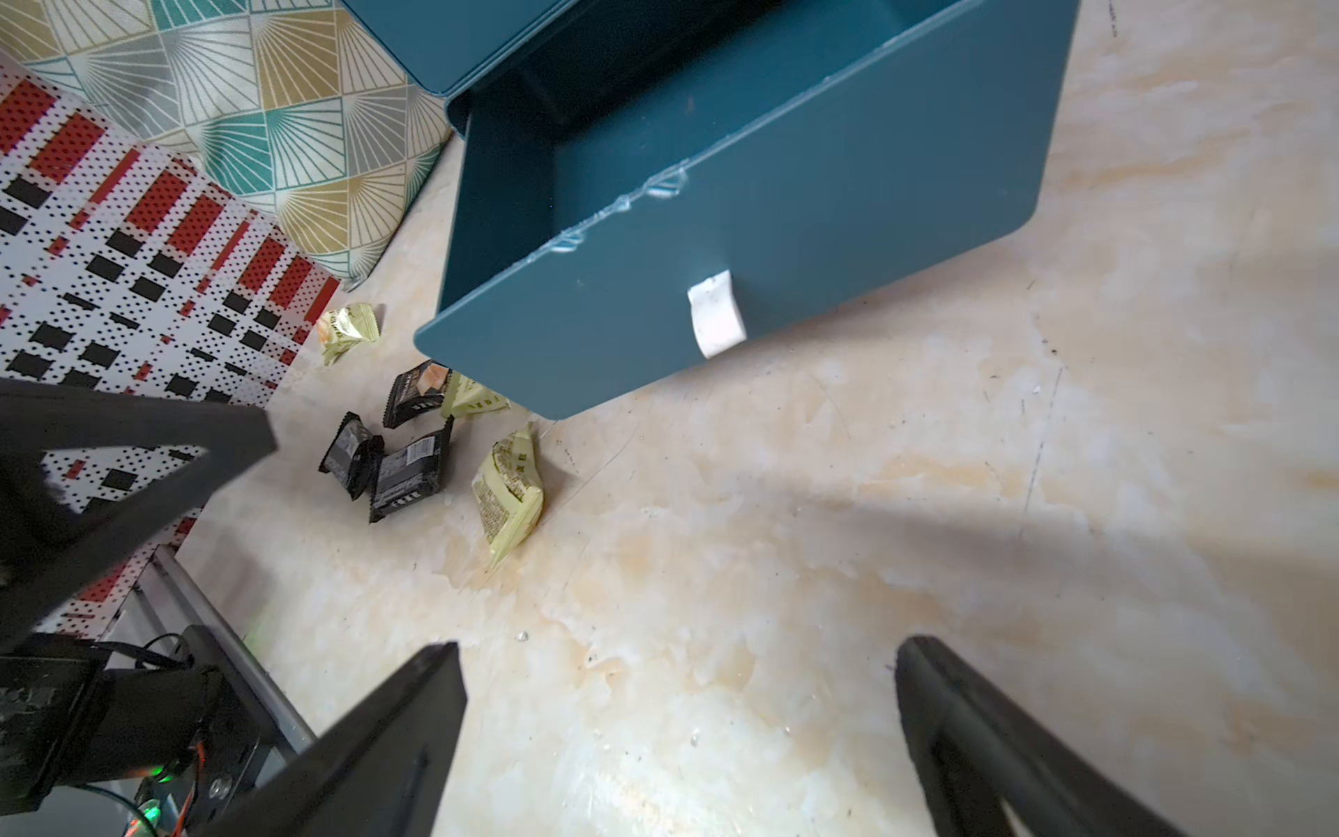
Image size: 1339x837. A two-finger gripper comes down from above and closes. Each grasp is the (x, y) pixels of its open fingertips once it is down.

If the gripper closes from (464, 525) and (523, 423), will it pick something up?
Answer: No

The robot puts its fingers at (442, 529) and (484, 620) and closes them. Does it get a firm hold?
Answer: No

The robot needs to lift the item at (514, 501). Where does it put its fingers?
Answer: [[472, 550], [584, 468]]

